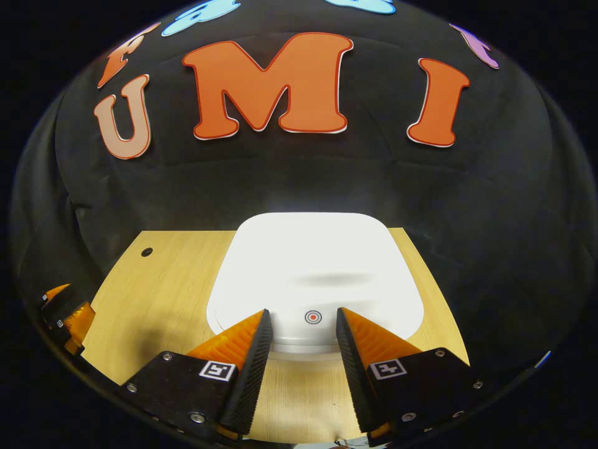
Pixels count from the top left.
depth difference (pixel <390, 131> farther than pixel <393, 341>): 0.285 metres
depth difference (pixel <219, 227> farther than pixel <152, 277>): 0.153 metres
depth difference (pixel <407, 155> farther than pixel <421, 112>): 0.095 metres
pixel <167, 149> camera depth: 0.392 metres
